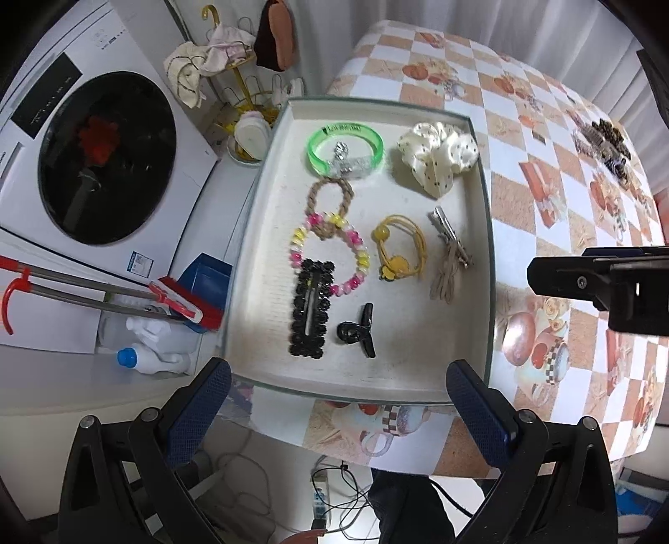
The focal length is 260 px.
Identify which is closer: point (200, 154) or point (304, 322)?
point (304, 322)

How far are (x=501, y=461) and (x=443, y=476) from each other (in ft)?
0.603

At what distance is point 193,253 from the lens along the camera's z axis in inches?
34.21

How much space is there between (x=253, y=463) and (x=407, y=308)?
847mm

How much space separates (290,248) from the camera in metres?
0.231

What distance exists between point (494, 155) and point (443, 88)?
0.139m

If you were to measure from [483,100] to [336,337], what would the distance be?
0.402 metres

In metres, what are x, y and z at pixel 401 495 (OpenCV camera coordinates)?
(0.096, 0.314, 0.283)

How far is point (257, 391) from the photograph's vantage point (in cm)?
21.3

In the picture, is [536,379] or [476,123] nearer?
[536,379]

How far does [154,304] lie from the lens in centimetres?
59.3

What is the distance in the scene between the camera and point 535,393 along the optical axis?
0.624 feet

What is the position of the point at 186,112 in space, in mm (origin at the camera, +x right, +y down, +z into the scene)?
(-527, -604, 636)

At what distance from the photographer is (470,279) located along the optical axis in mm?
216

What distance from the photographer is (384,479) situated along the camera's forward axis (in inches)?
13.59

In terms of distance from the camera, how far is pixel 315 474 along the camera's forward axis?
0.675 metres

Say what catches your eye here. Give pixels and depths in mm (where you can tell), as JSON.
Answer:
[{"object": "green bangle", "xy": [345, 148]}, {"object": "silver clip", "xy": [450, 236], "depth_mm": 218}, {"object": "white tray", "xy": [477, 259], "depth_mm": 212}, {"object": "yellow hair tie", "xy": [399, 251]}, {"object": "washing machine", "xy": [100, 155]}, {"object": "rope ring", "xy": [330, 207]}]

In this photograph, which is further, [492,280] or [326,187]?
[326,187]
